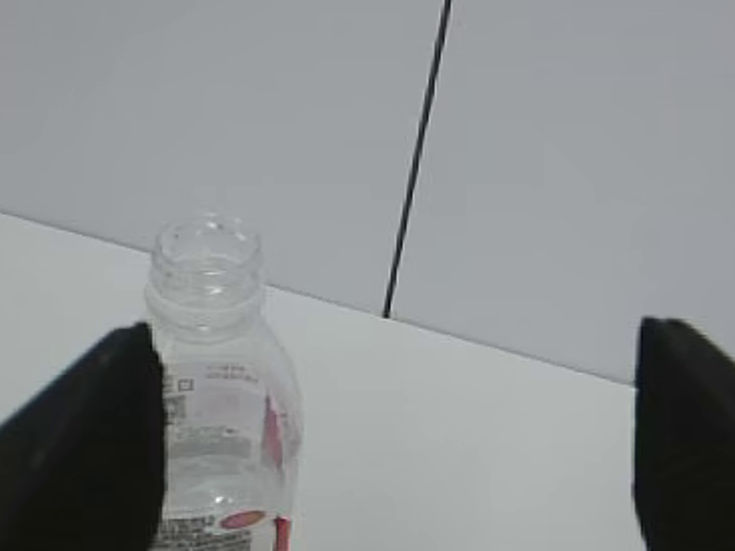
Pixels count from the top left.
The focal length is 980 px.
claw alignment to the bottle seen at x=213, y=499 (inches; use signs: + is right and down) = (-1.9, 4.6)
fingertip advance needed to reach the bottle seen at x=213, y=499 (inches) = 4.4
